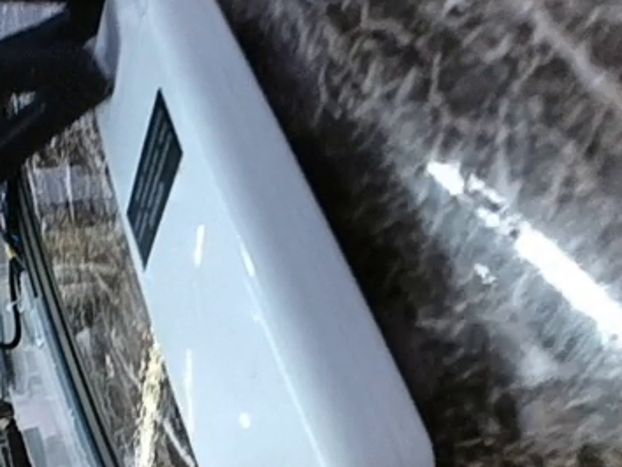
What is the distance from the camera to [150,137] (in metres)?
0.11

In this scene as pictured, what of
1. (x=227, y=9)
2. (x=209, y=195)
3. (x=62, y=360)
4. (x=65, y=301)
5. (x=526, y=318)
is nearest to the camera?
(x=526, y=318)

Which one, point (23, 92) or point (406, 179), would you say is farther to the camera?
point (23, 92)

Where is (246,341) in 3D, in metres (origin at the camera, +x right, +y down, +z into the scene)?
(-0.009, 0.015, 0.085)

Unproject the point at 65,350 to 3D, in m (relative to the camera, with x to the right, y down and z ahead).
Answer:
(-0.144, 0.069, 0.330)

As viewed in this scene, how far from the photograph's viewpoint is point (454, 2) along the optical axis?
0.232 ft

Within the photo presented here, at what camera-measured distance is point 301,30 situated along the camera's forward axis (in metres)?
0.10

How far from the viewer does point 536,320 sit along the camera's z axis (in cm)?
6.7

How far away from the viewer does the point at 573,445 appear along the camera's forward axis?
2.50 inches

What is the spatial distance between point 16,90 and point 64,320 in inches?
8.85

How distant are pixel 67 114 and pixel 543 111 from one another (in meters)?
0.11

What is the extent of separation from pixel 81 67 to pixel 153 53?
2.9 centimetres

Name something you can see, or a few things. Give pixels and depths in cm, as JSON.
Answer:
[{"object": "remote", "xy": [239, 271], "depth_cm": 8.4}]

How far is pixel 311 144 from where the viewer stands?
0.10 meters

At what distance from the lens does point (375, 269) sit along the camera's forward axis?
0.09 meters

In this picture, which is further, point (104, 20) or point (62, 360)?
point (62, 360)

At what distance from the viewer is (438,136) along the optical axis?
0.08 m

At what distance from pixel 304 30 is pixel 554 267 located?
0.06 m
